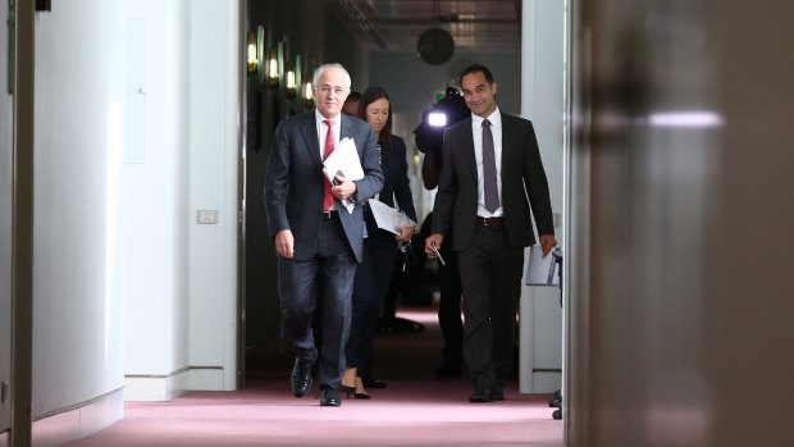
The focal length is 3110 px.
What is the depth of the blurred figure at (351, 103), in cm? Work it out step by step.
Edge pixels: (355, 90), (348, 115)
Real size ≈ 14.5 cm
Size in the image = √((355 - 348)² + (115 - 90)²) = 26 px
Depth = focal length × real size / size in the image = 3110 × 14.5 / 26 = 1734.4 cm
